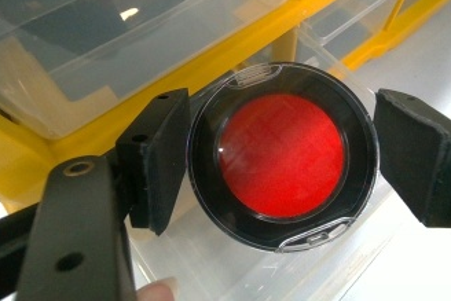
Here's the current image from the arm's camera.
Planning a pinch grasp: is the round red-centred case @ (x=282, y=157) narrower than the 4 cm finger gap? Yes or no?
No.
